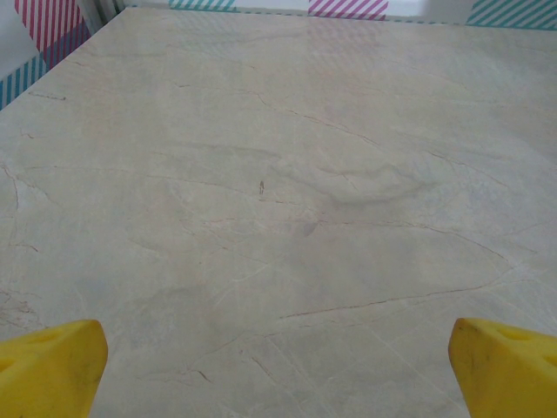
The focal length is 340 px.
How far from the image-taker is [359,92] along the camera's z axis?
27.3 cm

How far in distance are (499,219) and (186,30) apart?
0.338 m

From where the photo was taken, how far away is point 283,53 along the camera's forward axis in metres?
0.318

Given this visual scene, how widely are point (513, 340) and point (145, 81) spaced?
0.997ft

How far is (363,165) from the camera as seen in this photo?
217 millimetres

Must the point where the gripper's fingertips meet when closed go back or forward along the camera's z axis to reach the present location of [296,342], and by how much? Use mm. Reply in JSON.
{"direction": "forward", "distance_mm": 54}

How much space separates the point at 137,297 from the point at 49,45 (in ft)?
1.168

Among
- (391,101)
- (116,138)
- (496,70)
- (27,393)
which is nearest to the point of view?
(27,393)

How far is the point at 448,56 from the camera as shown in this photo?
31.0 cm

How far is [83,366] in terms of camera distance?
0.085 meters

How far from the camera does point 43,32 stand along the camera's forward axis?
0.364 m

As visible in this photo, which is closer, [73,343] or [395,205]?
[73,343]

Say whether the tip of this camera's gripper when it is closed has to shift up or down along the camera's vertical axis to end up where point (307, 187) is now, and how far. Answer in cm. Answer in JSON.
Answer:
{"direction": "up", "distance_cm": 4.9}

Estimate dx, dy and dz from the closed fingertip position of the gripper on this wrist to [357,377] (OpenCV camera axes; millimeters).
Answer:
(33, 32, 44)

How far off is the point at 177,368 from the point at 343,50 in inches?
11.77

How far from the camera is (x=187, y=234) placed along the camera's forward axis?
18.5cm

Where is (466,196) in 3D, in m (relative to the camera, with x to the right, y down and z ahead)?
(0.113, -0.008, 0.199)

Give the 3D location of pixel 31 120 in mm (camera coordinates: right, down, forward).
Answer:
(-184, -68, 258)

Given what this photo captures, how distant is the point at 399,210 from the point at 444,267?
4.0 centimetres

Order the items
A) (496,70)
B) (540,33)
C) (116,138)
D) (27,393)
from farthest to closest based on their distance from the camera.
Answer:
(540,33) → (496,70) → (116,138) → (27,393)

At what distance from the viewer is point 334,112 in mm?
255

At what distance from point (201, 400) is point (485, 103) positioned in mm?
277

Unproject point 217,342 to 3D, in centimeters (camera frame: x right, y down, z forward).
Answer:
(-2.4, 5.7, 14.7)

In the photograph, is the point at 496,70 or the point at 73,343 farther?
the point at 496,70

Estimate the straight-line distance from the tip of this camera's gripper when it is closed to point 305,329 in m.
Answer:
0.061

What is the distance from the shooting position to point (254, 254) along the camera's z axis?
17.6cm

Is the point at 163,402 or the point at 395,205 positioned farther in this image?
the point at 395,205
